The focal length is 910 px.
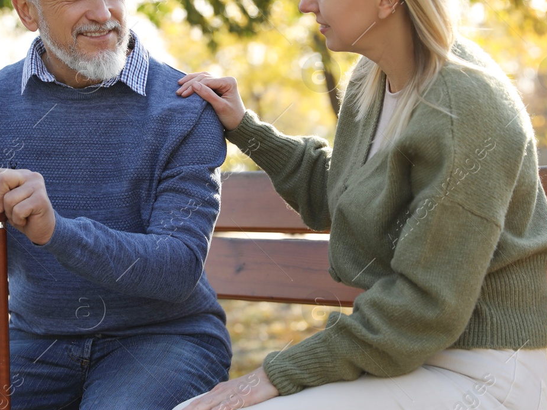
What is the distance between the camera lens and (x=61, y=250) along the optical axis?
2030 mm

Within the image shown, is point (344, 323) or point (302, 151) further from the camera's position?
point (302, 151)

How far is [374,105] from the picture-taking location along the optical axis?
2.32m

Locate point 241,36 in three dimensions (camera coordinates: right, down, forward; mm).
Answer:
(-292, -1545, 8333)

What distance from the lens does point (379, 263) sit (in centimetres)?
214

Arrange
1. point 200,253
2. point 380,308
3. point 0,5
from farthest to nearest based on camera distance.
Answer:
1. point 0,5
2. point 200,253
3. point 380,308

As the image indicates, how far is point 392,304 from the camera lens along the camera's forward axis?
1.89 meters

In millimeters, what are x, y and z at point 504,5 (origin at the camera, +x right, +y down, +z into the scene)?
(1948, -1690, 7872)

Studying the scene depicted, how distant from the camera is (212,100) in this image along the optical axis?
8.14ft

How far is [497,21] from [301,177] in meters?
8.36

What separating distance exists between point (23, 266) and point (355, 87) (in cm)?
103

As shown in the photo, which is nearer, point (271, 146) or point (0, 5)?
point (271, 146)

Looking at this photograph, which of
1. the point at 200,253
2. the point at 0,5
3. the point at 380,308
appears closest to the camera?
the point at 380,308

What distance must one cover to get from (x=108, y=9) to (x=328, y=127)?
22.4 meters

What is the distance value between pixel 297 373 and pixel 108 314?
2.07ft

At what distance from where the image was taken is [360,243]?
217 centimetres

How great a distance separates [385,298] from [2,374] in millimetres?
880

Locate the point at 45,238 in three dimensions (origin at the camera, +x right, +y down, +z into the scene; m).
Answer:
(-0.51, 0.08, 2.01)

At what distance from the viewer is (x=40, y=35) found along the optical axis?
2.57 metres

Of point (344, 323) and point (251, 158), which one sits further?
point (251, 158)

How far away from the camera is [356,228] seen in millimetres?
2131

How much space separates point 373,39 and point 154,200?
0.71 metres

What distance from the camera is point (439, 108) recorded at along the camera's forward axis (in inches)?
76.1
